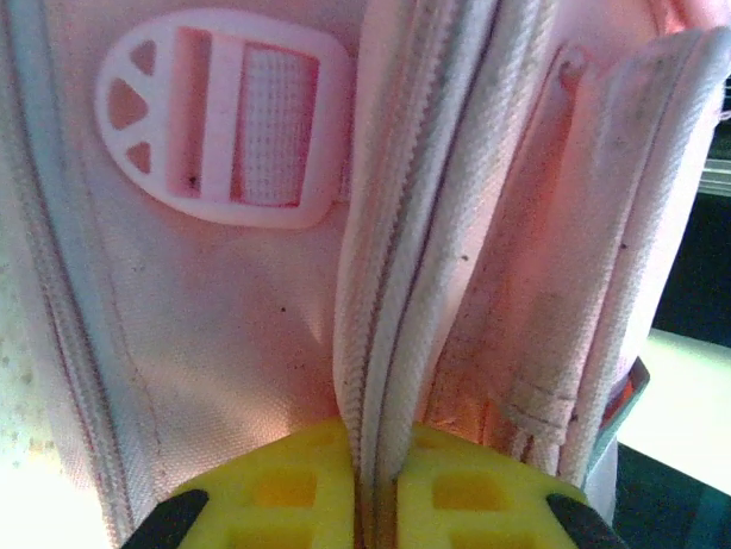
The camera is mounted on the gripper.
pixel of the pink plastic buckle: <220, 113>
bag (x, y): <227, 322>
